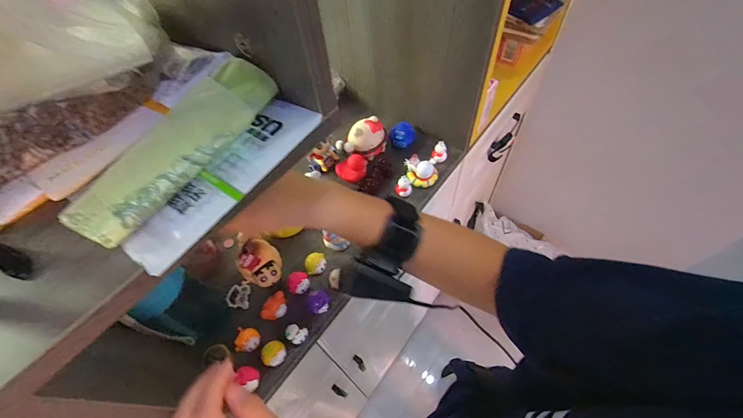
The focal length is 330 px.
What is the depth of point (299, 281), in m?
0.424
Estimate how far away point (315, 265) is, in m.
0.449
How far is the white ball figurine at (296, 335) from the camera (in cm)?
40.5
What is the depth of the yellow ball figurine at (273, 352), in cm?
39.5
